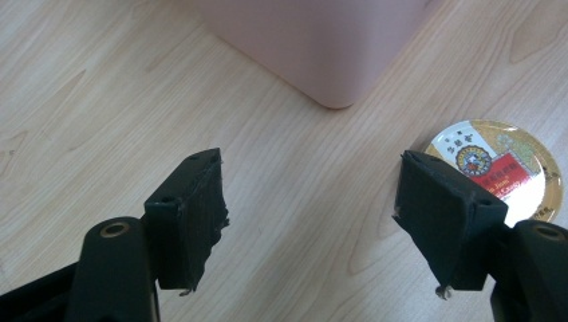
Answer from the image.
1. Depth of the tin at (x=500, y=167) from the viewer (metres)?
The depth is 0.157 metres.
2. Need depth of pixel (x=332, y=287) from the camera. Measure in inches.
Looks like 6.9 inches.
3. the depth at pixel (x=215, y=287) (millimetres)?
Roughly 188 millimetres.
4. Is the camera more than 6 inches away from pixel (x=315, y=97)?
Yes.
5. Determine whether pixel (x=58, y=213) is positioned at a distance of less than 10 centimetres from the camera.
No.
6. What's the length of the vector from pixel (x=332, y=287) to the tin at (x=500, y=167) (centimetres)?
Around 11.6 centimetres.
